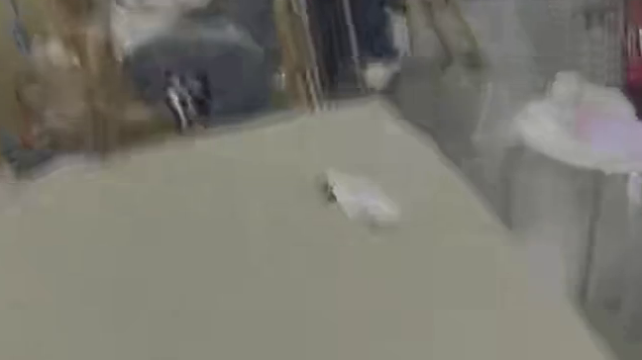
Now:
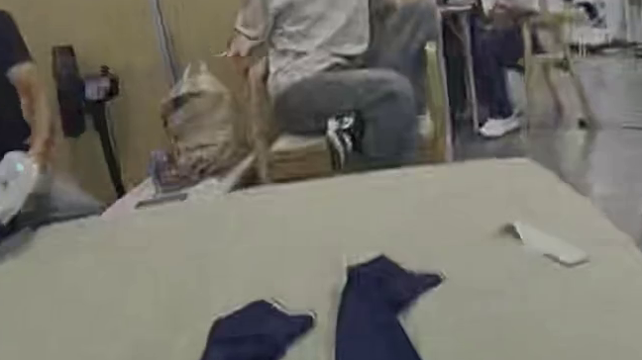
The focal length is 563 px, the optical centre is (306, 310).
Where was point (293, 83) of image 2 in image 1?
[139, 45]
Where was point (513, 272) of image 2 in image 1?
[320, 236]
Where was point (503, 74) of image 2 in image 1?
[387, 16]
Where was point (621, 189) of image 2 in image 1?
[508, 125]
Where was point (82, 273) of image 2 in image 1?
out of view
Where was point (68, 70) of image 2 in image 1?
out of view
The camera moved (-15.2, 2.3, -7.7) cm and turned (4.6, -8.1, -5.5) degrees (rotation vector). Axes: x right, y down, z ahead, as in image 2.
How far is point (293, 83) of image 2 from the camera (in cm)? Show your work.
In image 1: (139, 45)
Lens distortion: too large to triangulate
Depth ≈ 155.2 cm
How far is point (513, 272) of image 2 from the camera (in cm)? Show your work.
In image 1: (320, 236)
Lens distortion: too large to triangulate
Depth ≈ 63.6 cm
